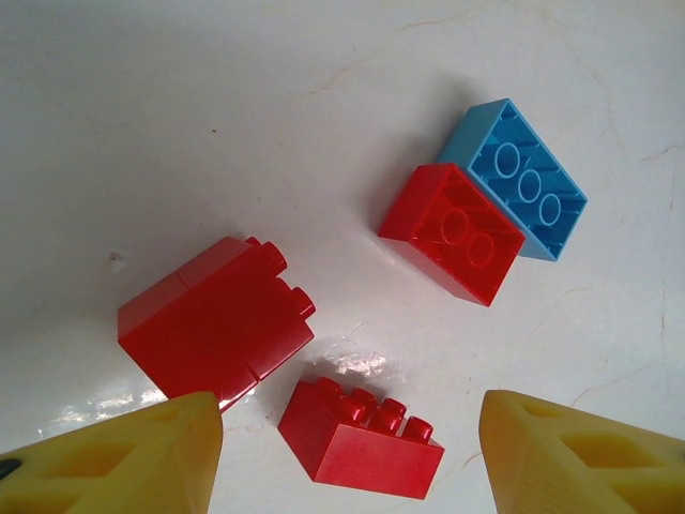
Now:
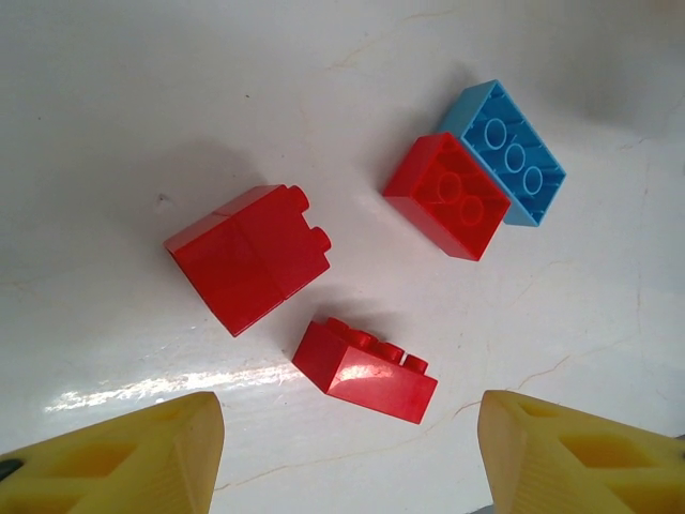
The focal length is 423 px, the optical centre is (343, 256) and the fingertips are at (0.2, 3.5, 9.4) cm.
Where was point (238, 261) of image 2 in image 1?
[200, 343]
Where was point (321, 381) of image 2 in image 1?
[309, 464]
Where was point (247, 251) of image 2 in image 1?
[211, 329]
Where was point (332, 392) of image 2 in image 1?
[320, 478]
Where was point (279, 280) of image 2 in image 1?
[253, 359]
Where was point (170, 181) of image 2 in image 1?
[124, 236]
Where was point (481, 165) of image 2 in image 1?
[490, 198]
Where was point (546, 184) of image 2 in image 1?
[564, 212]
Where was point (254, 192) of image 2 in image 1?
[221, 250]
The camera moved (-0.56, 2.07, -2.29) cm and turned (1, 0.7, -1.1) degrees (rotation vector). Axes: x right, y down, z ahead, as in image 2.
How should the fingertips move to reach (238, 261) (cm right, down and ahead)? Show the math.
Same point in image 1: (200, 343)
Lens distortion: small
Without the rotation = (200, 343) rotated by (-1, -0.7, 1.1) degrees = (192, 348)
Shift in y = 348 - 261 = 87 px
Pixels from centre = 348 - 256 = 92 px
Depth = (focal length × move down - pixels from centre × move ahead) / shift = (423 × 2.07 - 92 × (-2.29)) / 87 = (875.61 - (-210.68)) / 87 = 1086.29 / 87 = 12.5 cm
Right of the camera = (x - centre x) × depth / focal length = (238 - 343) × 12.5 / 423 = -3.1 cm
Down from the camera = (y - centre y) × depth / focal length = (261 - 256) × 12.5 / 423 = 0.1 cm
Offset = (right, down, depth) - fingertips = (-3.1, 0.1, 12.5) - (0.2, 3.5, 9.4) = (-3.3, -3.4, 3.1) cm
Is that point where the fingertips would close? no
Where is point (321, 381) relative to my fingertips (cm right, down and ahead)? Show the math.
Same point in image 1: (309, 464)
Lens distortion: small
Without the rotation = (309, 464) rotated by (-1, -0.7, 1.1) degrees = (299, 473)
Shift in y = 473 - 381 = 92 px
Pixels from centre = 473 - 256 = 217 px
Depth = (focal length × move down - pixels from centre × move ahead) / shift = (423 × 2.07 - 217 × (-2.29)) / 92 = (875.61 - (-496.93)) / 92 = 1372.54 / 92 = 14.9 cm
Right of the camera = (x - centre x) × depth / focal length = (321 - 343) × 14.9 / 423 = -0.8 cm
Down from the camera = (y - centre y) × depth / focal length = (381 - 256) × 14.9 / 423 = 4.4 cm
Offset = (right, down, depth) - fingertips = (-0.8, 4.4, 14.9) - (0.2, 3.5, 9.4) = (-1.0, 0.9, 5.5) cm
Is that point where the fingertips would close? no
